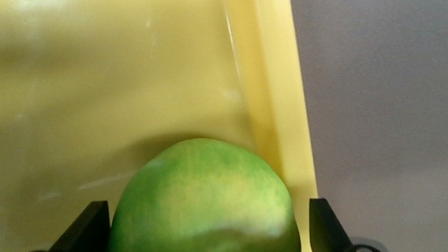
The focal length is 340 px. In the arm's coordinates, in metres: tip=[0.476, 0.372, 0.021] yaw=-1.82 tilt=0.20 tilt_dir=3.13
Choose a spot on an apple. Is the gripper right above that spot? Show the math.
Apple: pixel (204, 221)
Spot straight below the gripper: (209, 206)
Offset right in the image ≈ -0.002 m
Offset up in the image ≈ 0.027 m, ignoring height (the point only appears below the landing spot because of the viewpoint)
Image right, in the arm's axes = (cos(yaw), sin(yaw)) = (cos(-1.82), sin(-1.82)) = (-0.247, -0.969)
Image up, in the arm's axes = (-sin(yaw), cos(yaw)) = (0.969, -0.247)
Move = offset right × image right + offset up × image up = -0.002 × (-0.247, -0.969) + 0.027 × (0.969, -0.247) = (0.027, -0.005) m
Target = tip + move = (0.476, 0.372) + (0.027, -0.005) = (0.503, 0.367) m
Length of the move = √(0.027² + (-0.005)²) = 0.027 m
Lined up (within 0.02 m)? 0.027 ≥ 0.02, so no
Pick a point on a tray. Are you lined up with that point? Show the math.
Tray: pixel (122, 28)
Spot straight below the gripper: (209, 206)
Offset right in the image ≈ -0.036 m
Offset up in the image ≈ 0.085 m
Image right, in the arm's axes = (cos(yaw), sin(yaw)) = (cos(-1.82), sin(-1.82)) = (-0.247, -0.969)
Image up, in the arm's axes = (-sin(yaw), cos(yaw)) = (0.969, -0.247)
Move = offset right × image right + offset up × image up = -0.036 × (-0.247, -0.969) + 0.085 × (0.969, -0.247) = (0.091, 0.014) m
Target = tip + move = (0.476, 0.372) + (0.091, 0.014) = (0.567, 0.386) m
Length of the move = √(0.091² + 0.014²) = 0.092 m
Lined up (within 0.02 m)? 0.092 ≥ 0.02, so no
